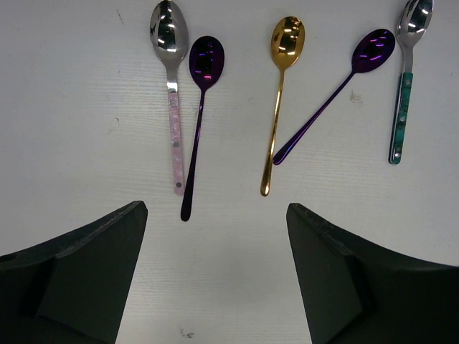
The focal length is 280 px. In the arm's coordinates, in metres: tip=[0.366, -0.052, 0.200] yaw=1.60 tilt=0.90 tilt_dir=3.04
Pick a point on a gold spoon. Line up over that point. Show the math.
Gold spoon: pixel (289, 35)
Going straight down, the gripper lands at: (198, 192)
Error right in the picture: about 0.099 m
Error up in the picture: about 0.175 m
Picture right, in the arm's axes = (cos(yaw), sin(yaw)) = (cos(1.60), sin(1.60)) = (-0.029, 1.000)
Picture up, in the arm's axes = (-sin(yaw), cos(yaw)) = (-1.000, -0.029)
Move = error right * picture right + error up * picture up = 0.099 * (-0.029, 1.000) + 0.175 * (-1.000, -0.029) = (-0.178, 0.094) m
Target = tip + move = (0.366, -0.052) + (-0.178, 0.094) = (0.188, 0.042) m
Distance to move = sqrt((-0.178)^2 + 0.094^2) = 0.201 m
Lined up before moving (within 0.02 m)? 0.201 >= 0.02, so no
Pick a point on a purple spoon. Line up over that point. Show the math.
Purple spoon: pixel (375, 48)
Going straight down, the gripper lands at: (198, 192)
Error right in the picture: about 0.205 m
Error up in the picture: about 0.169 m
Picture right, in the arm's axes = (cos(yaw), sin(yaw)) = (cos(1.60), sin(1.60)) = (-0.029, 1.000)
Picture up, in the arm's axes = (-sin(yaw), cos(yaw)) = (-1.000, -0.029)
Move = error right * picture right + error up * picture up = 0.205 * (-0.029, 1.000) + 0.169 * (-1.000, -0.029) = (-0.175, 0.200) m
Target = tip + move = (0.366, -0.052) + (-0.175, 0.200) = (0.191, 0.148) m
Distance to move = sqrt((-0.175)^2 + 0.200^2) = 0.266 m
Lined up before moving (within 0.02 m)? 0.266 >= 0.02, so no
